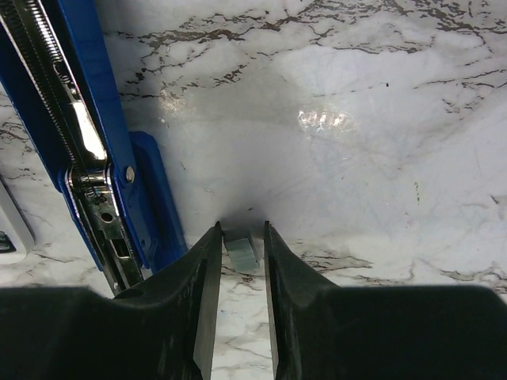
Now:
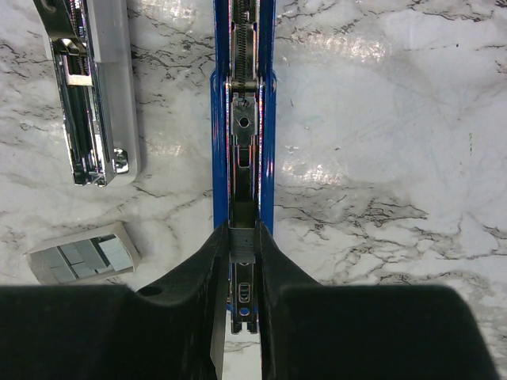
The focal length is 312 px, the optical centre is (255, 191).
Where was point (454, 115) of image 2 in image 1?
[393, 165]
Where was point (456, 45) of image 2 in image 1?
[386, 84]
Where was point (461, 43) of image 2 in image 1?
[392, 82]
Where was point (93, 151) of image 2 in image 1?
out of view
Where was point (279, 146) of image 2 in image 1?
[181, 210]
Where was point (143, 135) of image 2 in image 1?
[26, 209]
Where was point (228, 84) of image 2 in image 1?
[68, 181]
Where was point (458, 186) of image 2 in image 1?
[406, 235]
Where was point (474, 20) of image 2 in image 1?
[408, 51]
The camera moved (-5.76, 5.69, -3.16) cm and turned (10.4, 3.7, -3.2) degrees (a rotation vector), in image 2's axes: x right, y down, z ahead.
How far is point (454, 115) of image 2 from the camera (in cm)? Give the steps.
In image 1: (393, 165)
Lens distortion: small
With the camera's turn undone = (393, 165) rotated by (-10.4, -3.7, 3.2) degrees = (370, 229)
Disparity in y = 229 - 115 = 114 px
Pixels from centre = 229 - 191 = 38 px
Depth = (focal length * move down - pixels from centre * move ahead) / disparity = (312 * 5.69 - 38 * (-3.16)) / 114 = (1775.28 - (-120.08)) / 114 = 1895.36 / 114 = 16.6 cm
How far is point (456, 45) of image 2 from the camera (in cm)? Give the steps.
In image 1: (386, 84)
Lens distortion: small
With the camera's turn undone = (386, 84) rotated by (-10.4, -3.7, 3.2) degrees = (362, 152)
Disparity in y = 152 - 45 = 107 px
Pixels from centre = 152 - 191 = -39 px
Depth = (focal length * move down - pixels from centre * move ahead) / disparity = (312 * 5.69 - (-39) * (-3.16)) / 107 = (1775.28 - 123.24) / 107 = 1652.04 / 107 = 15.4 cm
